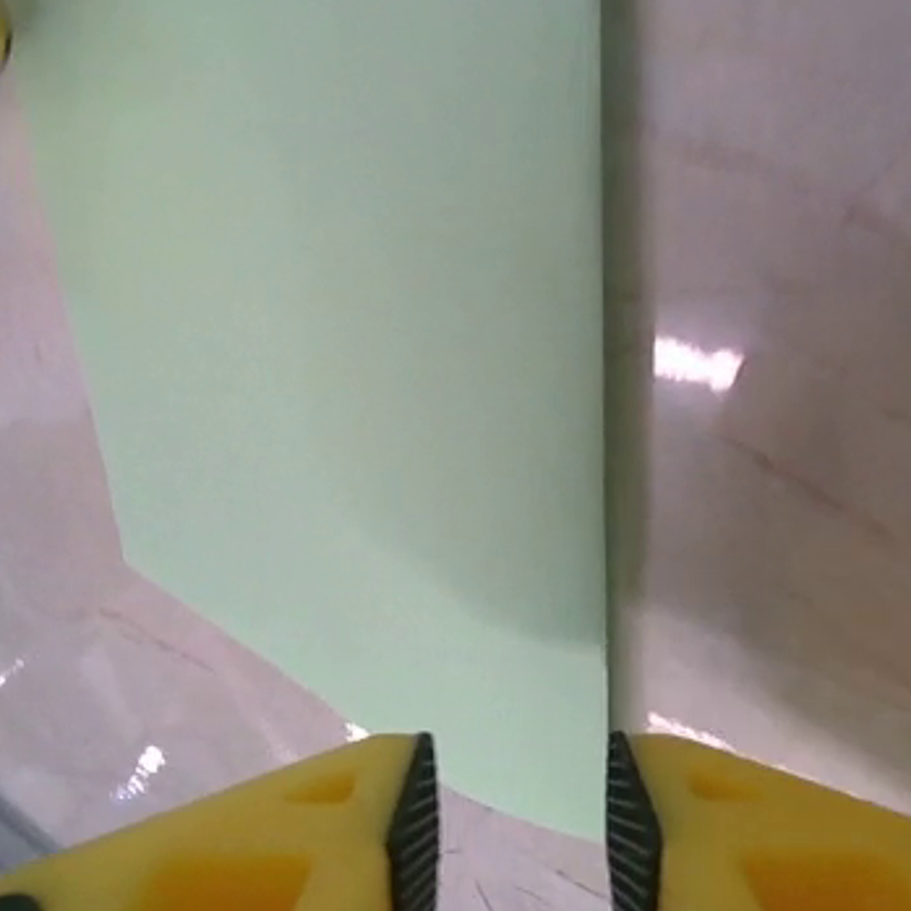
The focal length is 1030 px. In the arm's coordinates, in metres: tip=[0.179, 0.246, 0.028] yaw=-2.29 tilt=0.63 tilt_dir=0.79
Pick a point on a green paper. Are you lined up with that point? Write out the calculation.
Green paper: pixel (304, 53)
Going straight down, the gripper lands at: (637, 662)
Gap right in the picture ~ -0.040 m
Gap up in the picture ~ 0.059 m
Picture right, in the arm's axes = (cos(yaw), sin(yaw)) = (cos(-2.29), sin(-2.29)) = (-0.659, -0.752)
Picture up, in the arm's axes = (-sin(yaw), cos(yaw)) = (0.752, -0.659)
Move = gap right * picture right + gap up * picture up = -0.040 * (-0.659, -0.752) + 0.059 * (0.752, -0.659) = (0.071, -0.009) m
Goal = tip + move = (0.179, 0.246) + (0.071, -0.009) = (0.250, 0.237) m
Distance to move = sqrt(0.071**2 + (-0.009)**2) = 0.072 m
Lined up (within 0.02 m)? 0.072 >= 0.02, so no
